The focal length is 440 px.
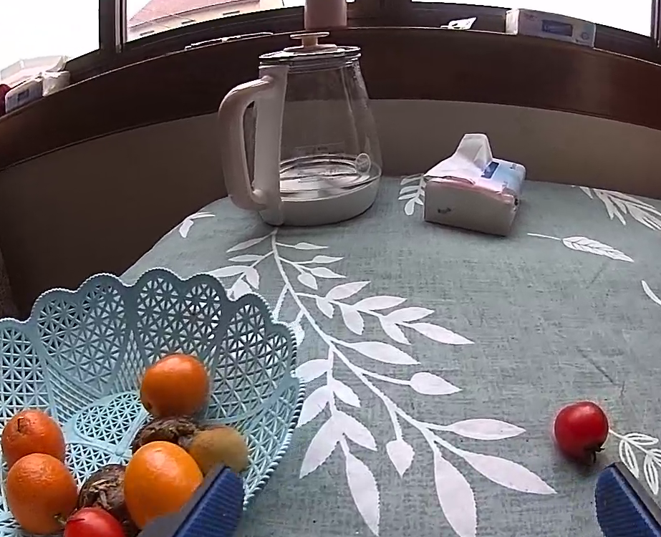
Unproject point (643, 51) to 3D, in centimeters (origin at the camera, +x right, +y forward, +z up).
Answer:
(56.0, 62.0, 45.9)

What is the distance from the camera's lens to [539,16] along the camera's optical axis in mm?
543

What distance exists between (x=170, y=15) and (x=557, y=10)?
751 mm

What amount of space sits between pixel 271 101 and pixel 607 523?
0.438 metres

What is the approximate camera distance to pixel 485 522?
0.547 feet

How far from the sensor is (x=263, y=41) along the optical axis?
61.8 cm

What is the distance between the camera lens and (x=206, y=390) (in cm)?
23.9

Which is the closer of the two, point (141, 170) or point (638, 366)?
point (638, 366)

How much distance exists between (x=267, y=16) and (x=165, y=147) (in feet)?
0.982

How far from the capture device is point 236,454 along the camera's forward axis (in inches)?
7.26

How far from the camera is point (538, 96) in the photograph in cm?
59.6

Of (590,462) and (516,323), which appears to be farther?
(516,323)

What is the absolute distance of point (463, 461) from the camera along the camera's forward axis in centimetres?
19.9

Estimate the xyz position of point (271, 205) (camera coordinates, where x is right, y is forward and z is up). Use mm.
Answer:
(-65, 469, 69)

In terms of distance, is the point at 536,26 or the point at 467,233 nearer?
the point at 467,233

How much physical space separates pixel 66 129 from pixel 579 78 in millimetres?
890

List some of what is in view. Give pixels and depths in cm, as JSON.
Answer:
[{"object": "basket", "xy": [84, 335], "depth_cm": 26.8}]

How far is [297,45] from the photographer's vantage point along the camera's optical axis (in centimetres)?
61.2
